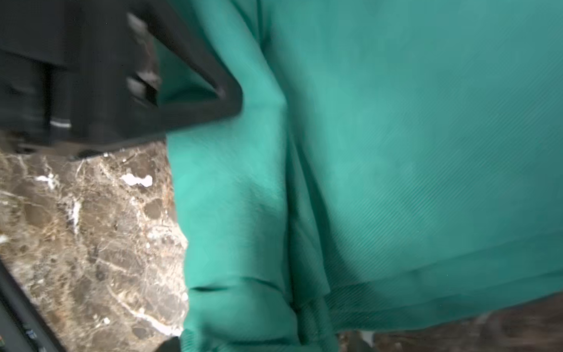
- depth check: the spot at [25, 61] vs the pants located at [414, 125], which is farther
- The pants located at [414, 125].
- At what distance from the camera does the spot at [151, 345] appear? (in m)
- Roughly 0.173 meters.
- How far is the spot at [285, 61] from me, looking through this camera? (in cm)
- Roughly 15.6 centimeters.
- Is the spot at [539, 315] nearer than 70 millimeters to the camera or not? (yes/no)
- No.
